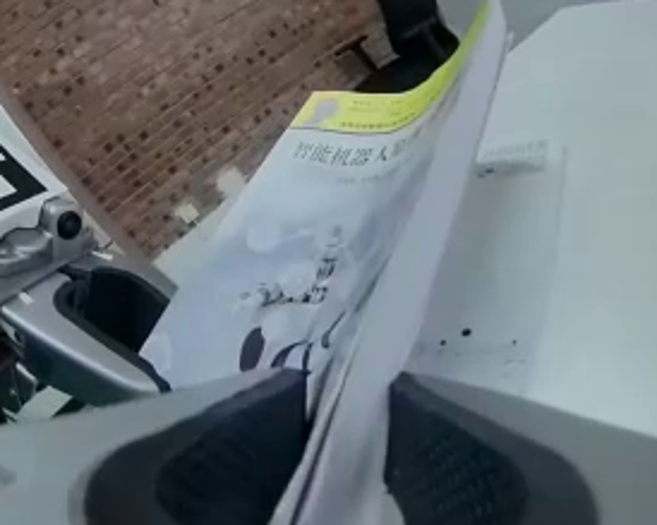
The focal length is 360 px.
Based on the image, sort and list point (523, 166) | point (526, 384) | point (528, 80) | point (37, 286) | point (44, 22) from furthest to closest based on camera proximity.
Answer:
1. point (44, 22)
2. point (528, 80)
3. point (523, 166)
4. point (37, 286)
5. point (526, 384)

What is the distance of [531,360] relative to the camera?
13.6 centimetres

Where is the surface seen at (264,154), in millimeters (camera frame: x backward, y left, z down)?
(-1977, 369, -608)

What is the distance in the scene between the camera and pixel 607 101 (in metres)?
0.212

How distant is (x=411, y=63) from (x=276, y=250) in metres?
1.957

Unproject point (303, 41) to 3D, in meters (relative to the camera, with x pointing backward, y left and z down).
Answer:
(-1.838, 0.159, -1.269)

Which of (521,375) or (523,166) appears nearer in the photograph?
(521,375)

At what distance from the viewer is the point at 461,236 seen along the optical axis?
20.8 centimetres

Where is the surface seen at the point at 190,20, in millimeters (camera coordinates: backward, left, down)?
(-1532, 733, -1215)

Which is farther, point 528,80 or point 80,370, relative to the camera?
point 528,80

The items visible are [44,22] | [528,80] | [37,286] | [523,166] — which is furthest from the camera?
[44,22]

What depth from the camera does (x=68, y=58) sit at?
52.87 inches

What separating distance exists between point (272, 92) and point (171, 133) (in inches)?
23.66

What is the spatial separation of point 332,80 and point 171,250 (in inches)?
53.96

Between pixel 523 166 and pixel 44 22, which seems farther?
pixel 44 22

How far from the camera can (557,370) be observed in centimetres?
12.8

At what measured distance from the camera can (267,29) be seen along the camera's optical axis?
5.650 ft

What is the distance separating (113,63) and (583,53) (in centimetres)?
191.8

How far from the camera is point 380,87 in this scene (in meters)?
1.747

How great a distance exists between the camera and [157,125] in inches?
65.38

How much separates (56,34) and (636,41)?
2.092m

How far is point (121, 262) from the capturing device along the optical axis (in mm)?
229

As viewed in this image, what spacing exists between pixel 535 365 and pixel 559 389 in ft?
0.046
